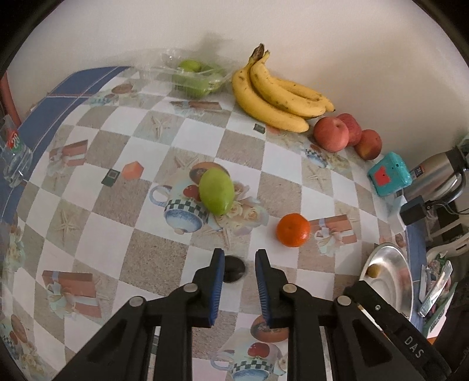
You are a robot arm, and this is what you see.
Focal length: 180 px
> At what distance from the camera does the green pear-shaped fruit at pixel x=215, y=185 appear in cm? Just the number.
18.6
> How wide does the hand have to open to take the green pear-shaped fruit at pixel x=215, y=185 in cm? Just the number.
4.5
